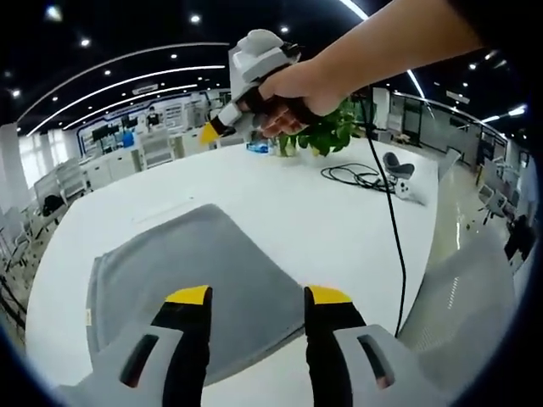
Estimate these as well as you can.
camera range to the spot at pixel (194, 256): 12.5 in
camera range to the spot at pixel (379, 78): 4.6 in
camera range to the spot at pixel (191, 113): 117.7 in
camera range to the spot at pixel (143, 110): 166.9 in
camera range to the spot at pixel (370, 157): 35.0 in
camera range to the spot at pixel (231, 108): 8.5 in
